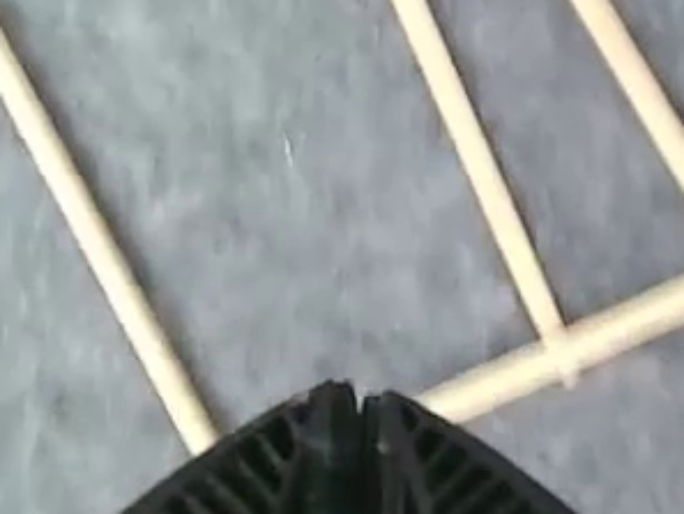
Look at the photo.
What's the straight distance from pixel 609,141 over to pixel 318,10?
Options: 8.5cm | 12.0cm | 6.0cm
6.0cm
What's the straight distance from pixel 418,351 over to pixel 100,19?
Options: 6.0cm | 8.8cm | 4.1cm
8.8cm
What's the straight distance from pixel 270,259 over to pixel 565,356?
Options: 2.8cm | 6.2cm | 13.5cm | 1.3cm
6.2cm
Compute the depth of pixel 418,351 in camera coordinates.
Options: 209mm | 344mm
209mm
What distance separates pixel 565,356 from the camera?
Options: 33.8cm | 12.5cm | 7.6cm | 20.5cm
20.5cm
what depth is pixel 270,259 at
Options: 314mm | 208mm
208mm
